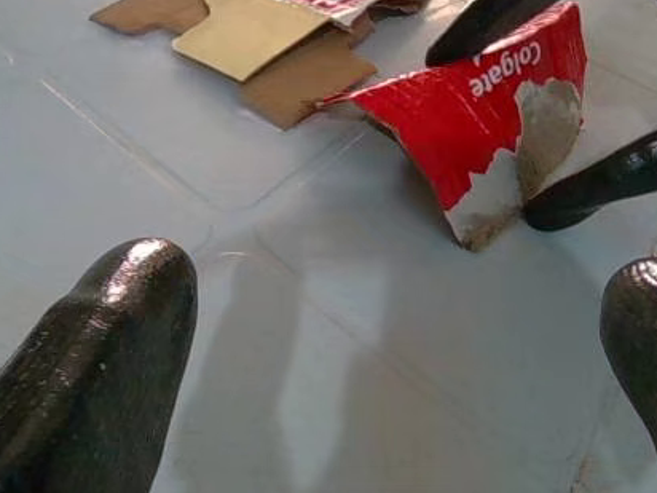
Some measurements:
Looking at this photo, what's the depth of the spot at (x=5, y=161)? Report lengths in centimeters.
It's 19.1 cm away.
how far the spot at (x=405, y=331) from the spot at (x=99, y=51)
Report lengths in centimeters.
That's roughly 16.4 cm.
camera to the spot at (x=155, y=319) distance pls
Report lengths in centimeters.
Roughly 8.0 cm from the viewpoint.
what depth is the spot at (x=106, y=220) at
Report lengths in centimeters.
17.9 cm.
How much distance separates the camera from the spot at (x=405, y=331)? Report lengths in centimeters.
16.3 cm, roughly.
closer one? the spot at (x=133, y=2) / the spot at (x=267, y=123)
The spot at (x=267, y=123) is closest.
